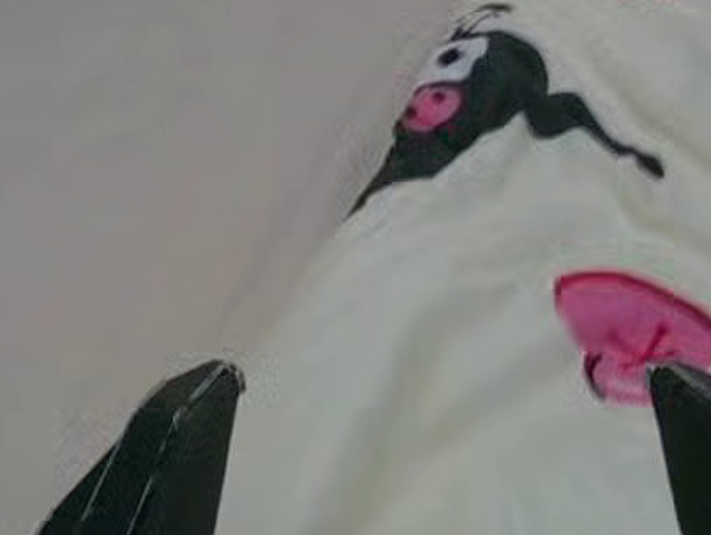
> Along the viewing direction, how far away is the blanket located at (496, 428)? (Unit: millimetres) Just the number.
266
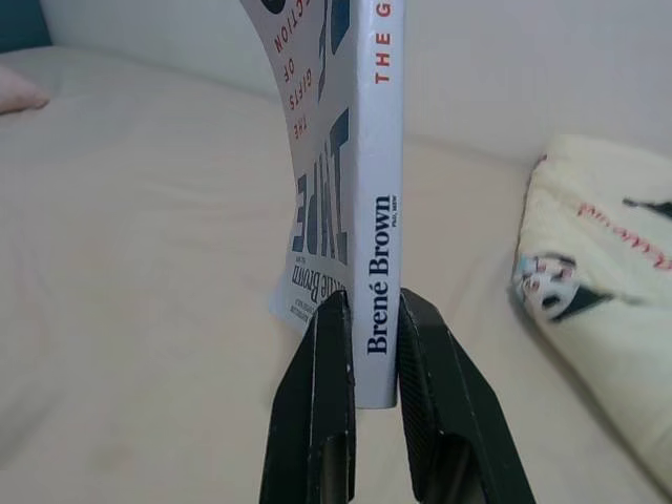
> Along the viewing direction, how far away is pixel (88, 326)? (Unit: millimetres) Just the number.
416
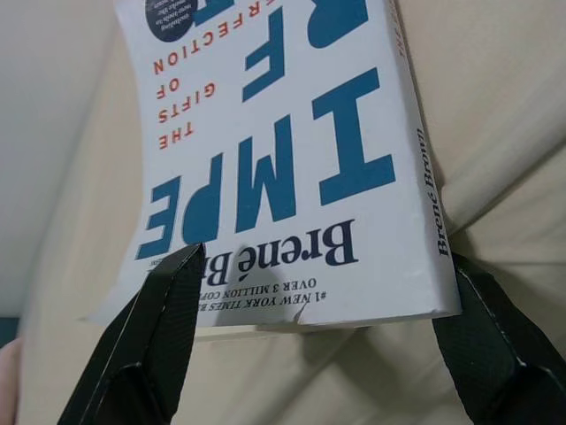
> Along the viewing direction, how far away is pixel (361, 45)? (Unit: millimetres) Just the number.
110
